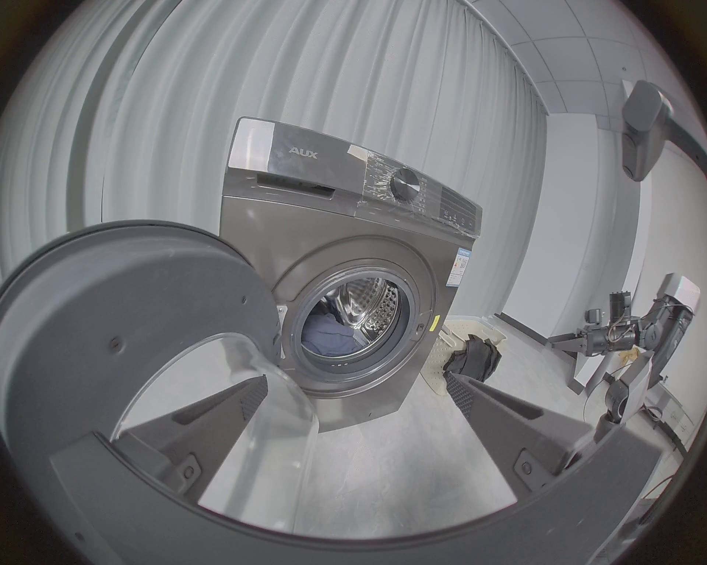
Would the spot at (255, 301) be farther from the viewpoint than the spot at (300, 222)?
Answer: Nope.
closest to cam between the spot at (404, 276) and the spot at (399, 429)?
Answer: spot at (404, 276)
I'd like to know how much farther the spot at (403, 263) is than the spot at (291, 194) from where the camera is. Report lengths in cm. No need to be exact. Number only.
Answer: 15
Looking at this photo, what's the depth of the spot at (211, 128), in cm? No need to be exact. Number only.
Answer: 53
I'd like to know the distance between the spot at (403, 263) and the spot at (399, 429). Report lengths in cm. No need to be exact. Number only.
Answer: 69
Between the spot at (404, 276) and the spot at (300, 222), how far is it, in cm? No need to be exact. Number only.
Answer: 26
